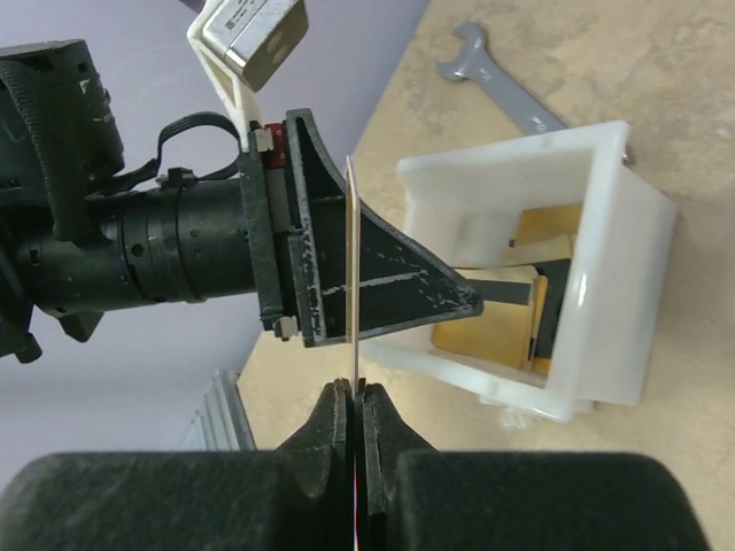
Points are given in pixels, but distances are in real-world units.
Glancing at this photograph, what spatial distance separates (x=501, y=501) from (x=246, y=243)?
19.2 centimetres

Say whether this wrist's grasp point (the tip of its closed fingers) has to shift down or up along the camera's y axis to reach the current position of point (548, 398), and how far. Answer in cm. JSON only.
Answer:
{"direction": "down", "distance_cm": 1.9}

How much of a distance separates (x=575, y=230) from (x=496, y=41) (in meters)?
0.195

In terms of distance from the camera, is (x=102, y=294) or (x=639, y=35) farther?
(x=639, y=35)

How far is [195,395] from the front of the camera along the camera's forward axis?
0.670 meters

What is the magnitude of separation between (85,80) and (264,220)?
86 millimetres

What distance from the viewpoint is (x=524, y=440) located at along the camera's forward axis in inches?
11.05

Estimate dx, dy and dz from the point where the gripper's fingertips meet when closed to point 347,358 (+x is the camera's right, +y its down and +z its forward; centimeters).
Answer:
(-1.5, 4.5, 29.1)

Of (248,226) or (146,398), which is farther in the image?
(146,398)

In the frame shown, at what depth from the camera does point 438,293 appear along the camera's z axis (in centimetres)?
22.8

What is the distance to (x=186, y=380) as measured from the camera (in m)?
0.651

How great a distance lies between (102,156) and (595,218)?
0.199 meters

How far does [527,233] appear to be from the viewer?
30.2 cm

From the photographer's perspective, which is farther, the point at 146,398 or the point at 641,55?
the point at 146,398

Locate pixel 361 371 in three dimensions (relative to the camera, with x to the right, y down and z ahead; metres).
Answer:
(-0.005, 0.080, 0.416)

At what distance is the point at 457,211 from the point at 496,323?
0.290 feet

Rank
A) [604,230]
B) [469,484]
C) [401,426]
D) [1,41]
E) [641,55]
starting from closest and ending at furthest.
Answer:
[469,484], [401,426], [604,230], [641,55], [1,41]

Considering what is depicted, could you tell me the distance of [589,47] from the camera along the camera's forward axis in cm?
31.4

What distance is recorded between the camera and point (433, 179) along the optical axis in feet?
0.974

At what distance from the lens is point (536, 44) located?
35.1cm

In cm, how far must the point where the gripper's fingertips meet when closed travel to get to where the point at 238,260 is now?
9.2

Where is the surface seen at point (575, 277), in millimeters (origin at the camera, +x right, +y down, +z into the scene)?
(81, 1, 193)

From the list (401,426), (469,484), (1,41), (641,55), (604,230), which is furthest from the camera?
(1,41)

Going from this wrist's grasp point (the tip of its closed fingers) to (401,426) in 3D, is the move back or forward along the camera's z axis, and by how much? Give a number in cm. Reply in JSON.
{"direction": "back", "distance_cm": 5.3}

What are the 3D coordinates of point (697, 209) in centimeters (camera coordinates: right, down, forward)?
(15.9, -3.2, 23.9)

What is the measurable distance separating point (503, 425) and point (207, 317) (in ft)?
1.394

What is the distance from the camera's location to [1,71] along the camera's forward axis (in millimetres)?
168
